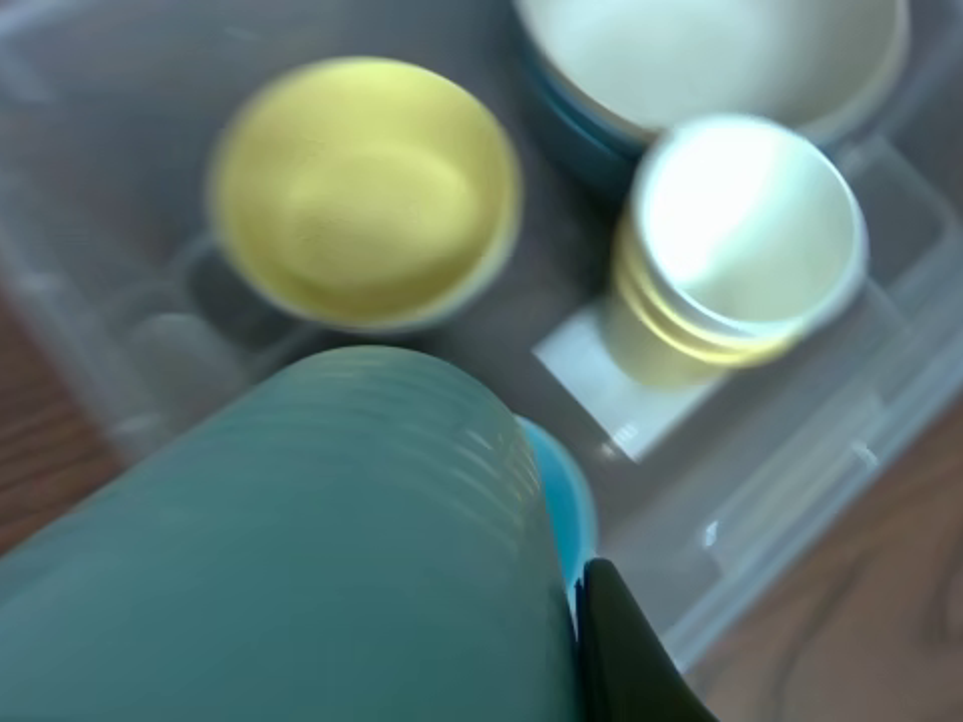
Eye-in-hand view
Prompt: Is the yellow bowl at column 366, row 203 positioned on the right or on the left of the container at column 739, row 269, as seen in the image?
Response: Left.

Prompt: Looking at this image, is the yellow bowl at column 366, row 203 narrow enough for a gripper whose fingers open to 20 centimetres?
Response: Yep.

